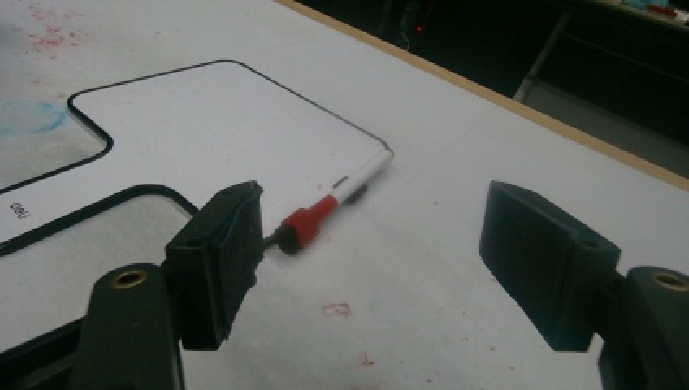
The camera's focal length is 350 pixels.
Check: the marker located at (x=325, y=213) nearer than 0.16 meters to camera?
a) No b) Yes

a

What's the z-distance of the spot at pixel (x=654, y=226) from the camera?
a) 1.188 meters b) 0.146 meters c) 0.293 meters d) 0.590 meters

c

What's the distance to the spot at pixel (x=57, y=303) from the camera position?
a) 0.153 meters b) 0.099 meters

a

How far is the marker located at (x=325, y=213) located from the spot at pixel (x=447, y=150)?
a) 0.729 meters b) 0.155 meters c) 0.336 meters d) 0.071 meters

b

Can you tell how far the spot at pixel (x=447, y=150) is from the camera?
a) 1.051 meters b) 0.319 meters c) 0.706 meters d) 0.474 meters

b

